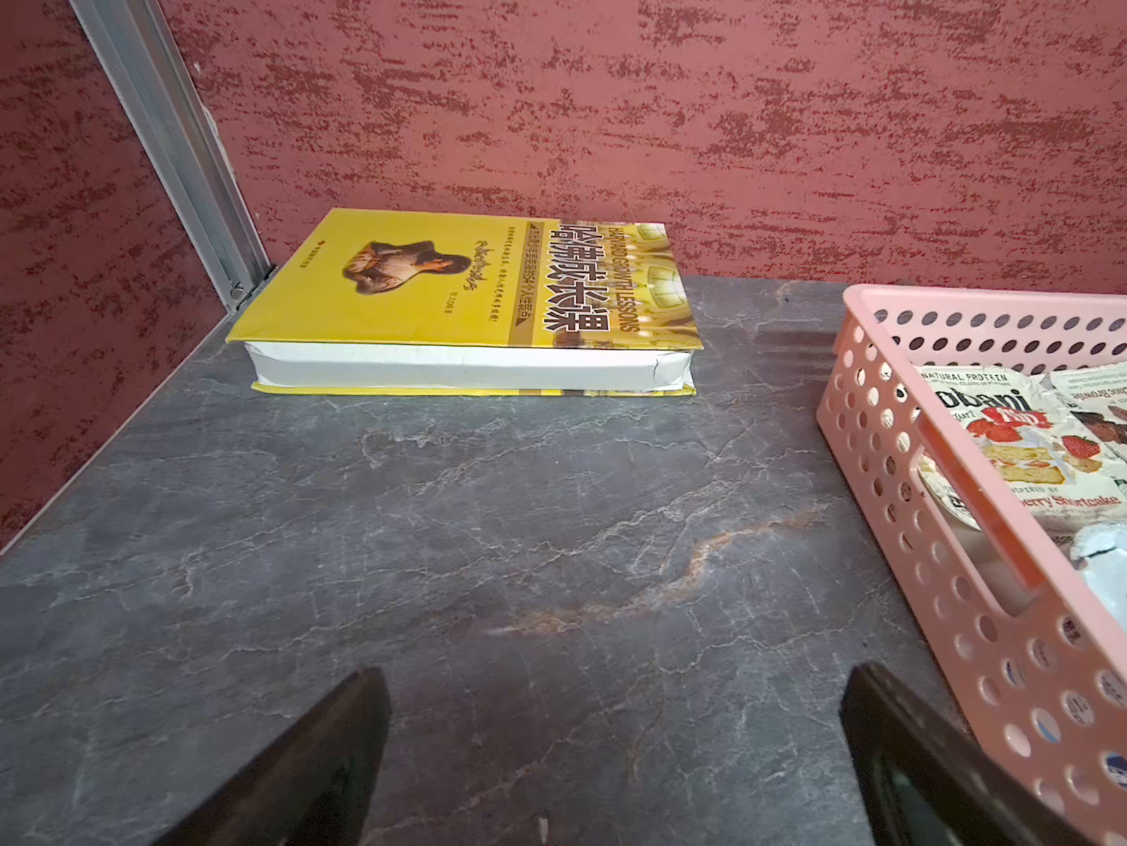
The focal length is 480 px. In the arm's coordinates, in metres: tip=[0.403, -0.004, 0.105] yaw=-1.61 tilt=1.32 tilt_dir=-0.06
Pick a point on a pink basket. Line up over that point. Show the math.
Pink basket: pixel (1065, 700)
Where the gripper would land: (594, 810)
Gap right in the image: about 0.139 m
Gap up in the image: about 0.015 m
Image right, in the arm's axes = (cos(yaw), sin(yaw)) = (cos(-1.61), sin(-1.61)) = (-0.039, -0.999)
Image up, in the arm's axes = (-sin(yaw), cos(yaw)) = (0.999, -0.039)
Move = gap right * image right + gap up * image up = 0.139 * (-0.039, -0.999) + 0.015 * (0.999, -0.039) = (0.010, -0.139) m
New position = tip + move = (0.403, -0.004) + (0.010, -0.139) = (0.413, -0.143) m
Distance to move = sqrt(0.010^2 + (-0.139)^2) = 0.139 m
Lined up already (within 0.02 m)? 0.139 >= 0.02, so no
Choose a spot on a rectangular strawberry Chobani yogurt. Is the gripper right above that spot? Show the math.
Rectangular strawberry Chobani yogurt: pixel (1069, 480)
Where the gripper would land: (594, 810)
Gap right in the image: about 0.214 m
Gap up in the image: about 0.107 m
Image right, in the arm's axes = (cos(yaw), sin(yaw)) = (cos(-1.61), sin(-1.61)) = (-0.039, -0.999)
Image up, in the arm's axes = (-sin(yaw), cos(yaw)) = (0.999, -0.039)
Move = gap right * image right + gap up * image up = 0.214 * (-0.039, -0.999) + 0.107 * (0.999, -0.039) = (0.099, -0.218) m
New position = tip + move = (0.403, -0.004) + (0.099, -0.218) = (0.502, -0.222) m
Distance to move = sqrt(0.099^2 + (-0.218)^2) = 0.239 m
Lined up (within 0.02 m)? 0.239 >= 0.02, so no
